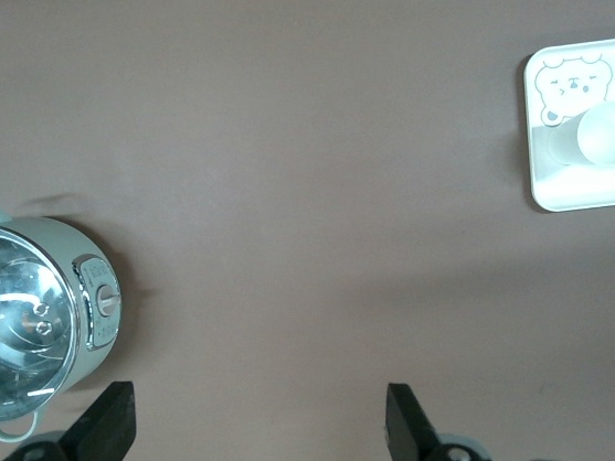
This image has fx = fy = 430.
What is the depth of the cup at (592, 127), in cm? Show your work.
Actual span ≈ 6.8 cm
Edge pixels: (592, 107), (592, 164)
Span in pixels = 164 - 107 = 57 px
Distance from the camera = focal length · actual span / span in pixels = 430 · 6.8 / 57 = 51.3 cm
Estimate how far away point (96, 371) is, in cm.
64.1
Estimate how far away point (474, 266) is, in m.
0.607
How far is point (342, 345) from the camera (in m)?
0.623
